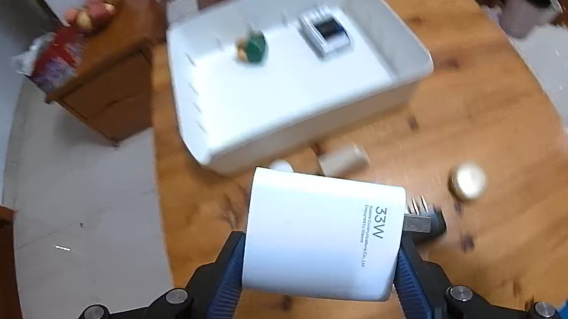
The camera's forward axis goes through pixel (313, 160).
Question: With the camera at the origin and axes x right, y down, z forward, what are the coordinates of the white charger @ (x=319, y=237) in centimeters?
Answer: 0.1, 2.8, 10.5

